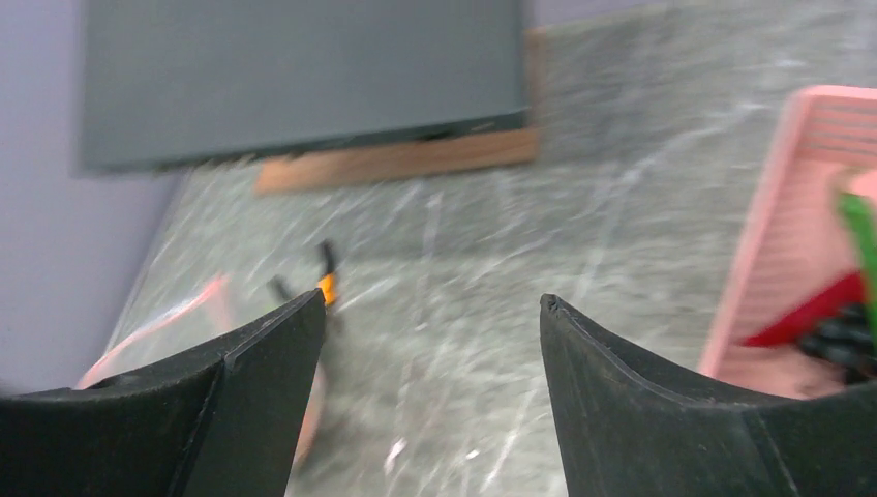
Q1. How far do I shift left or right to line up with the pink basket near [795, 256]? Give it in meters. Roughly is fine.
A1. Probably 0.31 meters to the right.

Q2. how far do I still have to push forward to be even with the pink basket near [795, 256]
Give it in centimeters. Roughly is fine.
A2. Estimated 17 centimeters.

